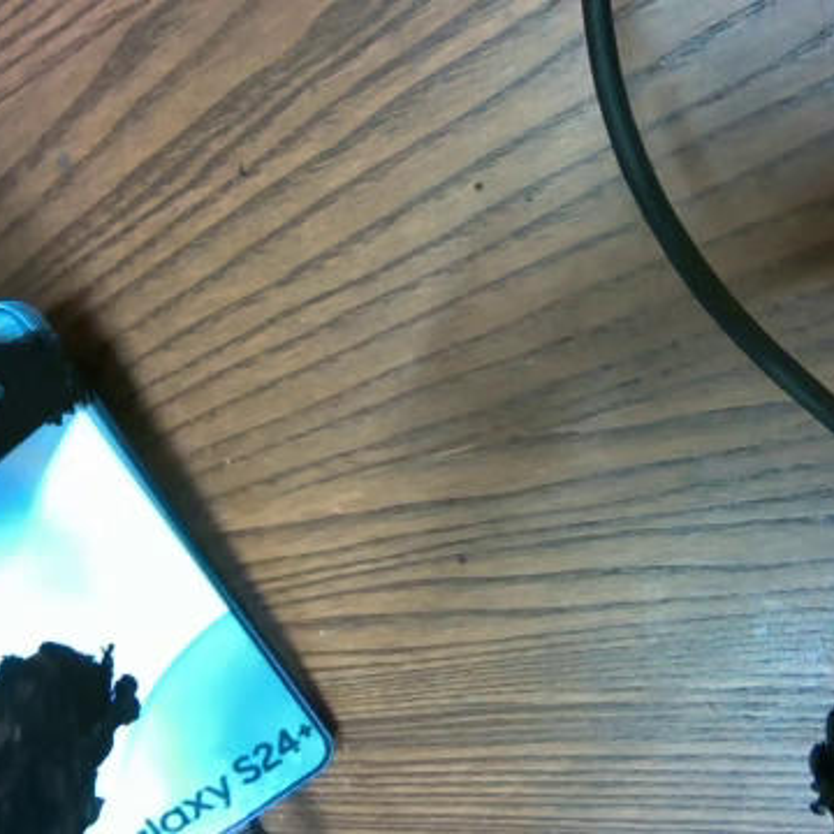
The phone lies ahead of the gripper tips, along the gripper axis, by 0.100 m.
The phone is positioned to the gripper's left.
